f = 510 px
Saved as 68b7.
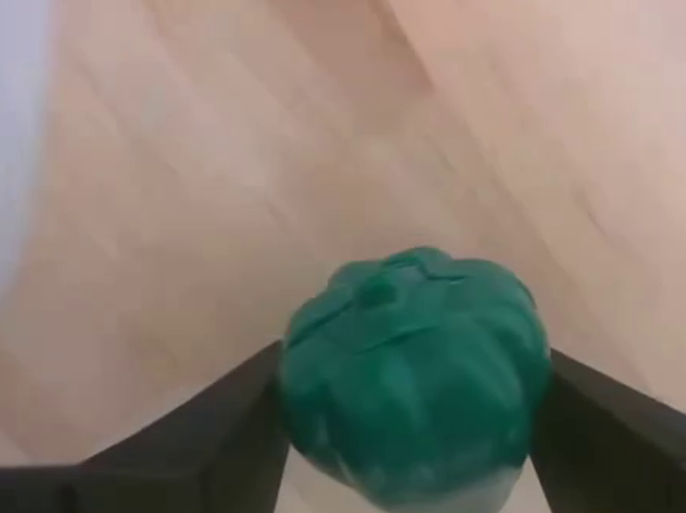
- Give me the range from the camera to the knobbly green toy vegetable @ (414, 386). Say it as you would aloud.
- eight centimetres
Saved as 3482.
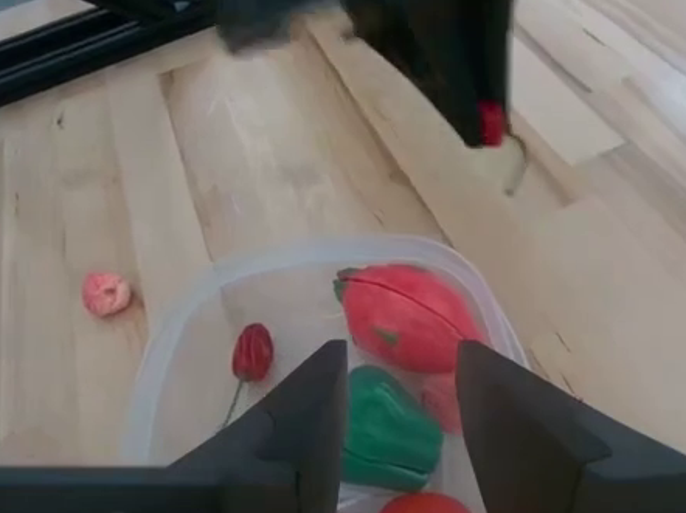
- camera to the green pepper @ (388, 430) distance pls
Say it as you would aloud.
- twenty centimetres
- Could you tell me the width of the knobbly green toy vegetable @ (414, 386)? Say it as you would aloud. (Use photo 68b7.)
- five centimetres
